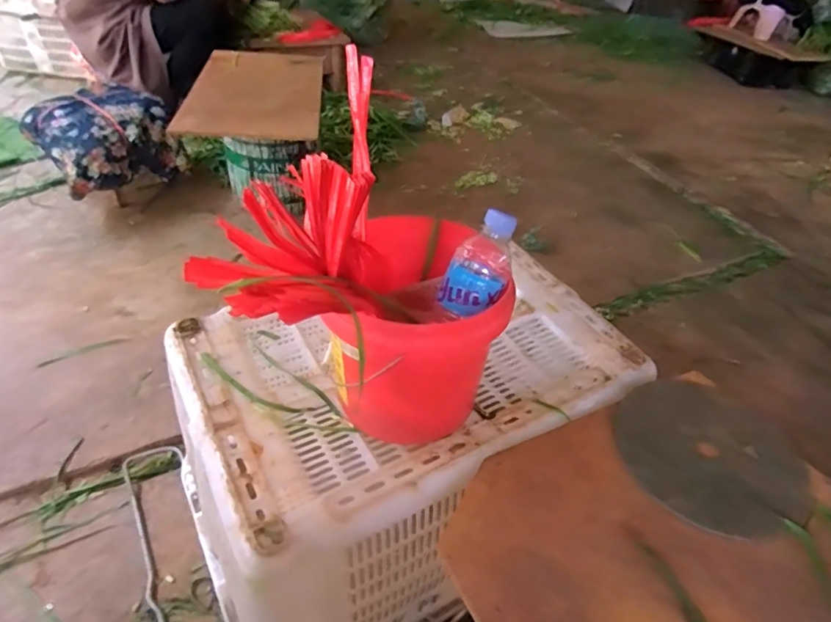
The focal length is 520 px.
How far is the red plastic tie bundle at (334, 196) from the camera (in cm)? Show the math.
Edge pixels: (349, 45), (347, 313)
Real span ≈ 24.1 cm
Span in the image = √((349 − 347)² + (313 − 45)²) = 268 px
Distance = focal length × real span ÷ span in the image = 520 × 24.1 ÷ 268 = 46.8 cm
